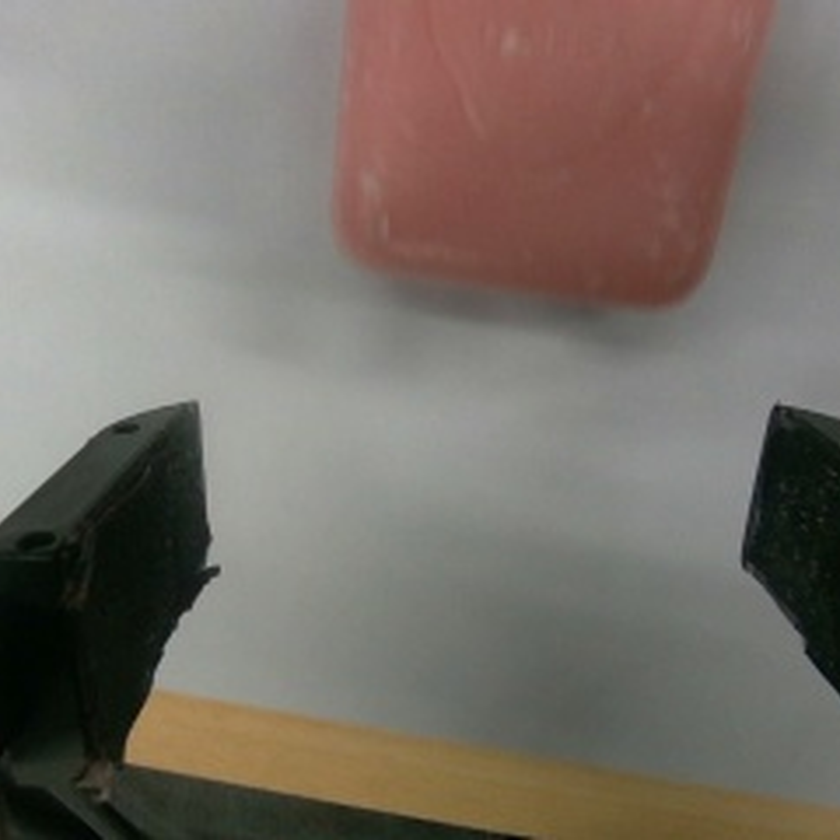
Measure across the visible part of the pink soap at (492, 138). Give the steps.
True size: about 5.0 cm
Endpoints: (341, 128), (736, 156)
Apparent size = sqrt((736 - 341)^2 + (156 - 128)^2) = 396 px
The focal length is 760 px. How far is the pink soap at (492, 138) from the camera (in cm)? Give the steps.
Distance from the camera = focal length * true size / apparent size = 760 * 5.0 / 396 = 9.6 cm
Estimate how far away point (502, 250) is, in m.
0.10
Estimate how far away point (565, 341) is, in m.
0.14
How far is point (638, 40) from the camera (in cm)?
8.9
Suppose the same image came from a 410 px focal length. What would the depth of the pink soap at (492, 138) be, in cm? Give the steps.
Distance from the camera = focal length * true size / apparent size = 410 * 5.0 / 396 = 5.2 cm
